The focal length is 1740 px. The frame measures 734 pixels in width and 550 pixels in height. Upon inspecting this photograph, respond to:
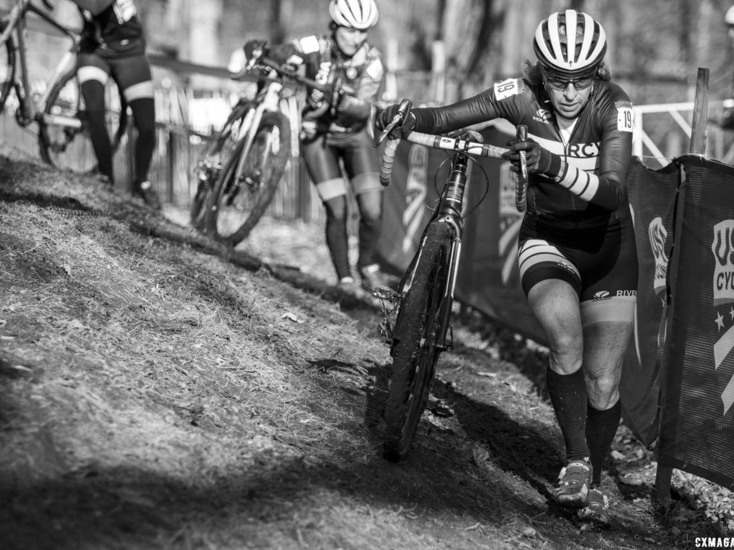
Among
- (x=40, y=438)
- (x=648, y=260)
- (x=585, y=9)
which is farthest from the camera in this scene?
(x=585, y=9)

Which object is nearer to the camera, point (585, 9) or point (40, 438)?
point (40, 438)

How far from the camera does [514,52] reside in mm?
46366

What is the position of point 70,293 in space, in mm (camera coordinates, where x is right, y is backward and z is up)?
(-1632, -9613, -100)

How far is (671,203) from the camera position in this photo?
389 inches

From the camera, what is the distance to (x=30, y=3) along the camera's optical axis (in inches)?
646

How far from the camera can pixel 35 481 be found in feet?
21.4

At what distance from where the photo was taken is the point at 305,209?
1018 inches

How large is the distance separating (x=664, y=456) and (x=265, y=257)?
9850mm

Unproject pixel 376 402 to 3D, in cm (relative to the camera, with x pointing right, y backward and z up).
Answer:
(5, -1002, -73)

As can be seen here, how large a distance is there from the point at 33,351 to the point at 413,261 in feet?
6.10

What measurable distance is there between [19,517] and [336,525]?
4.95ft

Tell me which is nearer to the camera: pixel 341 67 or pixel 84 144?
pixel 341 67

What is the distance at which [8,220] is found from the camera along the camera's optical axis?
10849mm

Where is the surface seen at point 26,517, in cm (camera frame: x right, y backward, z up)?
(-120, -614, -85)

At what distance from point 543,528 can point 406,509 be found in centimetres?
101

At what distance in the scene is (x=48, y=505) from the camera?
20.8ft

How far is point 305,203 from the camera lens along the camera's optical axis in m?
25.8

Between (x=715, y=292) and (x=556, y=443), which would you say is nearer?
(x=715, y=292)

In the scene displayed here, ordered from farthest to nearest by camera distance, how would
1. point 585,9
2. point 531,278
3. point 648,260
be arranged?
point 585,9 > point 648,260 > point 531,278

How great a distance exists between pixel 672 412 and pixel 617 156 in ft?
6.40

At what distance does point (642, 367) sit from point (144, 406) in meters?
3.86

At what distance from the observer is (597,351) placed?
884cm
